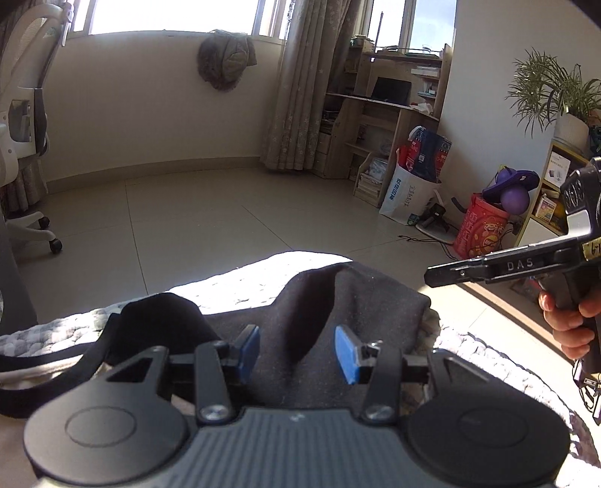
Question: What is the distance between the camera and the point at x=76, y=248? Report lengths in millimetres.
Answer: Approx. 914 mm

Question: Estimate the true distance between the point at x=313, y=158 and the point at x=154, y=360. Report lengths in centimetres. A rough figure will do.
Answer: Approx. 227 cm

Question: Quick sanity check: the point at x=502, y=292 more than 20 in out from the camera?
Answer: Yes

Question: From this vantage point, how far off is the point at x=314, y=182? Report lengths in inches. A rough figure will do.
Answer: Approx. 81 in

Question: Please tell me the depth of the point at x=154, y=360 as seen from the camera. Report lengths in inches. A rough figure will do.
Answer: Approx. 3 in

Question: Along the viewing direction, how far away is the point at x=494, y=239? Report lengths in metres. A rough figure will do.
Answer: Approx. 1.25 m

